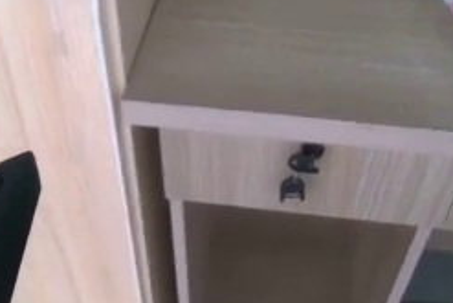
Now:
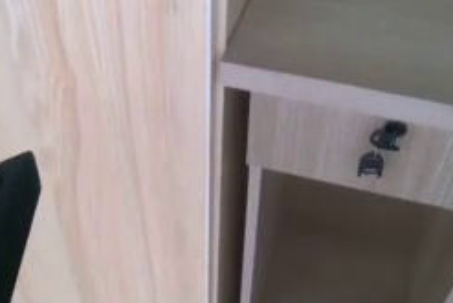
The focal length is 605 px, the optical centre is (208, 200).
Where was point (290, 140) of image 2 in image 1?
[207, 172]
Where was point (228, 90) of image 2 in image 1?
[135, 129]
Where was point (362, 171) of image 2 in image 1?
[284, 196]
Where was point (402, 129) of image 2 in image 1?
[320, 151]
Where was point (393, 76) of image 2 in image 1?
[303, 97]
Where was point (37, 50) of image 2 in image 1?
out of view
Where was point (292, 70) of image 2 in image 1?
[199, 102]
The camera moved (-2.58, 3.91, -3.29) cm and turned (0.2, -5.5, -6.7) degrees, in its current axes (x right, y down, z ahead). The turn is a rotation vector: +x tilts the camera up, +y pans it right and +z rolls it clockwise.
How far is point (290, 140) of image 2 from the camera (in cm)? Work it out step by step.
In image 1: (207, 172)
Lens distortion: small
Without the rotation = (207, 172) rotated by (-0.2, 5.5, 6.7) degrees = (268, 177)
Disparity in y = 177 - 140 = 37 px
Pixels from centre = 177 - 200 = -23 px
Depth = (focal length * move down - pixels from centre * move ahead) / disparity = (605 * 3.91 - (-23) * (-3.29)) / 37 = (2365.55 - 75.67) / 37 = 2289.88 / 37 = 61.9 cm
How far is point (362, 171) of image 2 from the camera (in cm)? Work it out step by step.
In image 1: (284, 196)
Lens distortion: small
Without the rotation = (284, 196) rotated by (-0.2, 5.5, 6.7) degrees = (344, 211)
Disparity in y = 211 - 171 = 40 px
Pixels from centre = 211 - 200 = 11 px
Depth = (focal length * move down - pixels from centre * move ahead) / disparity = (605 * 3.91 - 11 * (-3.29)) / 40 = (2365.55 - (-36.19)) / 40 = 2401.74 / 40 = 60.0 cm
